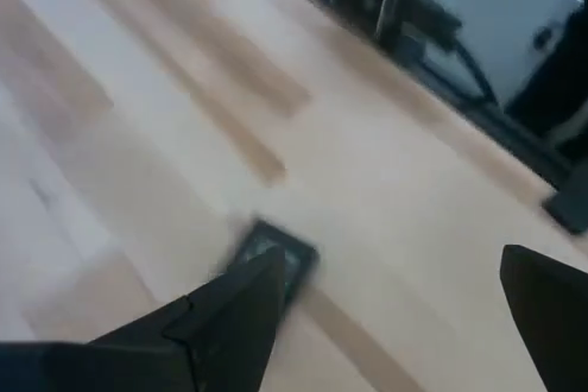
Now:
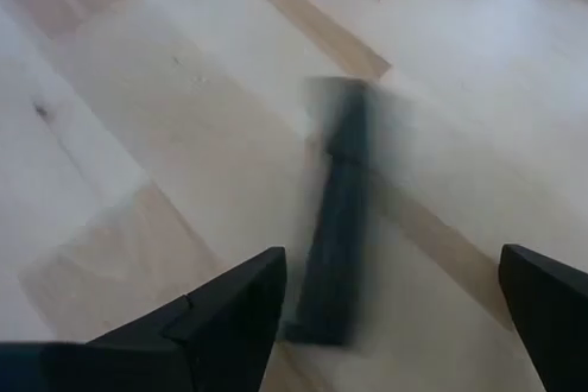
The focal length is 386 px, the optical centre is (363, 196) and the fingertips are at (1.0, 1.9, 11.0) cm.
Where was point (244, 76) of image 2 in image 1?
[186, 173]
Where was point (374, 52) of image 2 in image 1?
[276, 159]
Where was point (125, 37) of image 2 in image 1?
[106, 141]
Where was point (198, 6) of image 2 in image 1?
[159, 119]
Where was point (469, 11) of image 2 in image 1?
[348, 130]
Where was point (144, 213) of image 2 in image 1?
[110, 270]
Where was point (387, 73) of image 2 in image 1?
[284, 175]
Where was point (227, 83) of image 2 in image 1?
[175, 178]
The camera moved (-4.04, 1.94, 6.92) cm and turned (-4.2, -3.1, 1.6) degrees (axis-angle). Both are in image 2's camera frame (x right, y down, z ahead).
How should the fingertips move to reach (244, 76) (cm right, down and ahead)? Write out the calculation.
In image 1: (186, 173)
Lens distortion: small
With the camera's turn undone = (186, 173) rotated by (4.2, 3.1, -1.6) degrees = (209, 150)
Disparity in y = 150 − 76 = 74 px
Pixels from centre = 150 − 196 = -46 px
Depth = (focal length × move down − pixels from centre × move ahead) ÷ disparity = (386 × 1.94 − (-46) × 6.92) ÷ 74 = (748.84 − (-318.32)) ÷ 74 = 1067.16 ÷ 74 = 14.4 cm
Right of the camera = (x − centre x) × depth ÷ focal length = (244 − 363) × 14.4 ÷ 386 = -4.4 cm
Down from the camera = (y − centre y) × depth ÷ focal length = (76 − 196) × 14.4 ÷ 386 = -4.5 cm
Offset = (right, down, depth) − fingertips = (-4.4, -4.5, 14.4) − (1.0, 1.9, 11.0) = (-5.4, -6.4, 3.4) cm
Between the fingers? no
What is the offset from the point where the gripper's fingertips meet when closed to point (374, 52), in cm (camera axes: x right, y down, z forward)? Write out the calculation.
In image 1: (276, 159)
Lens distortion: small
With the camera's turn undone = (276, 159) rotated by (4.2, 3.1, -1.6) degrees = (296, 133)
Disparity in y = 133 − 52 = 81 px
Pixels from centre = 133 − 196 = -63 px
Depth = (focal length × move down − pixels from centre × move ahead) ÷ disparity = (386 × 1.94 − (-63) × 6.92) ÷ 81 = (748.84 − (-435.96)) ÷ 81 = 1184.8 ÷ 81 = 14.6 cm
Right of the camera = (x − centre x) × depth ÷ focal length = (374 − 363) × 14.6 ÷ 386 = 0.4 cm
Down from the camera = (y − centre y) × depth ÷ focal length = (52 − 196) × 14.6 ÷ 386 = -5.4 cm
Offset = (right, down, depth) − fingertips = (0.4, -5.4, 14.6) − (1.0, 1.9, 11.0) = (-0.6, -7.3, 3.6) cm
Between the fingers? no
